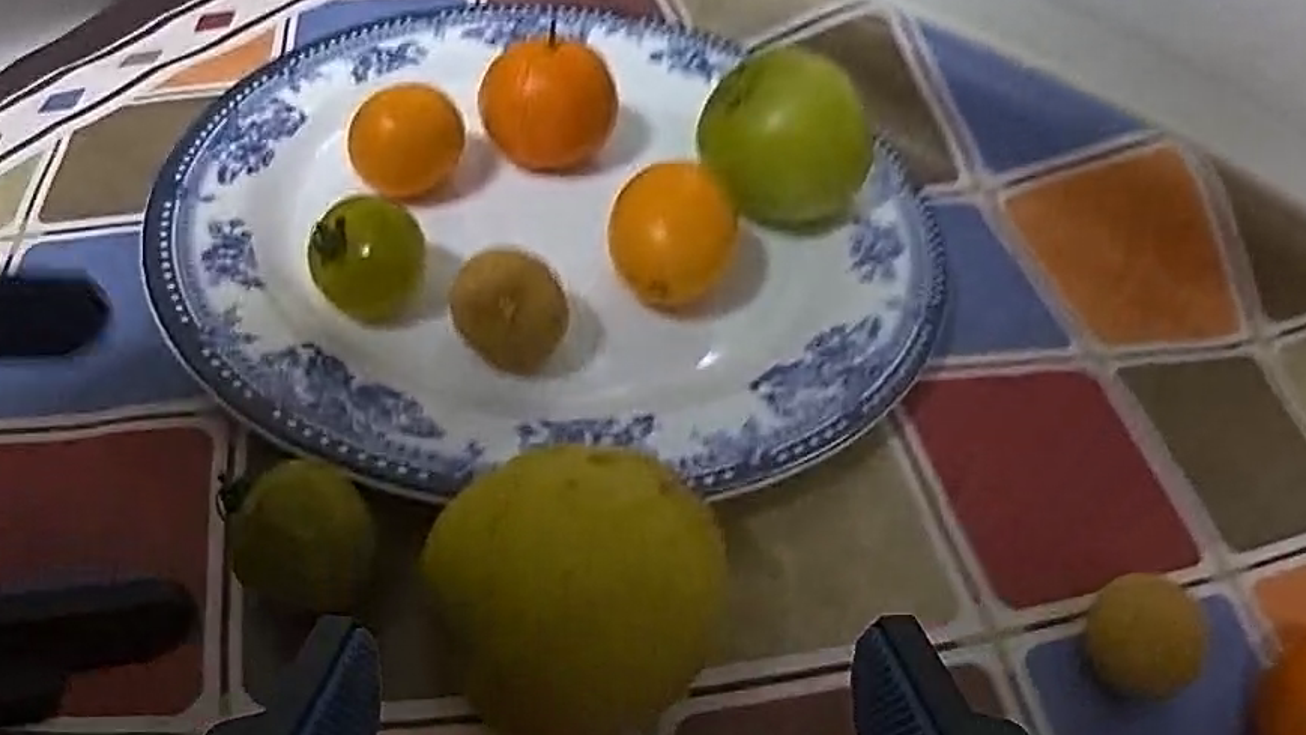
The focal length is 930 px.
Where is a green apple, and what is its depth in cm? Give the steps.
Location: (785, 137)
Edge pixels: (737, 65), (845, 217)
Size in the image = √((845 - 737)² + (217 - 65)²) = 186 px
True size ≈ 5.1 cm
Depth = focal length × true size / size in the image = 930 × 5.1 / 186 = 25.5 cm
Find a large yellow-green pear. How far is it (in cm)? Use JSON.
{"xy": [577, 591], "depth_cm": 13.2}
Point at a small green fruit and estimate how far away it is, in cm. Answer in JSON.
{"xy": [304, 531], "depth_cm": 15.6}
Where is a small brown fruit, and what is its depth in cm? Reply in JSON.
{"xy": [1145, 636], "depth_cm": 16.0}
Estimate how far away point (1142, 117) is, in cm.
26.7
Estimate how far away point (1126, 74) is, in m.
0.274
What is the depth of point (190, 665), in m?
0.156
